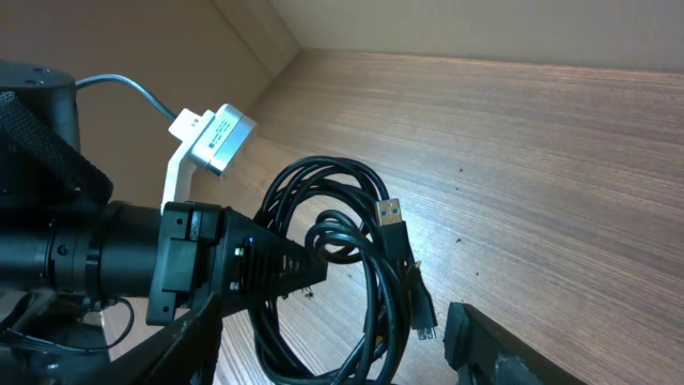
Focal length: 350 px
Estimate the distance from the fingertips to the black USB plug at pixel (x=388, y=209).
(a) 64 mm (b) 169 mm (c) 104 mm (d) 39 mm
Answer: (c)
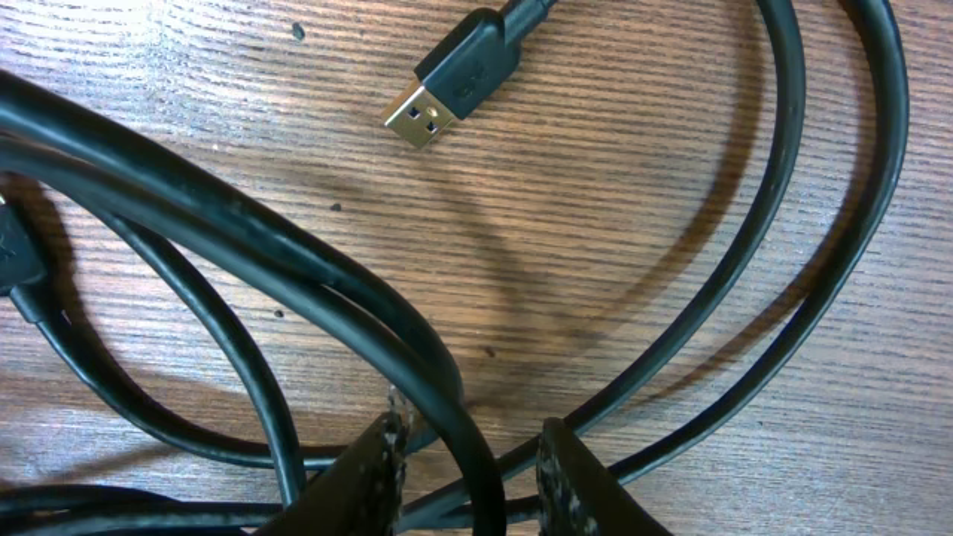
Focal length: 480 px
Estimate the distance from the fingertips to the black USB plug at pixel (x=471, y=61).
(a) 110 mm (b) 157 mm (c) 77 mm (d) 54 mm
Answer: (c)
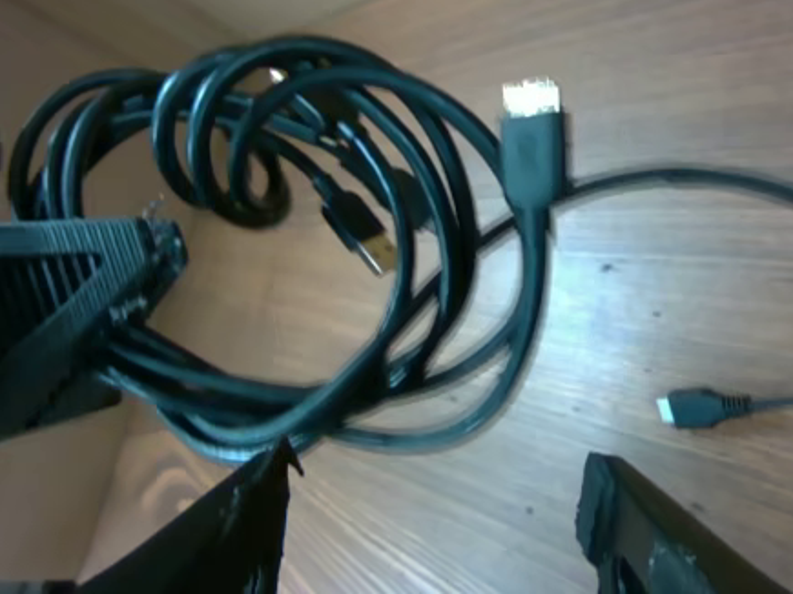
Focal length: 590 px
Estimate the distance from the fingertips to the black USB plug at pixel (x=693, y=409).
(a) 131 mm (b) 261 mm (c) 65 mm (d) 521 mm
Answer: (b)
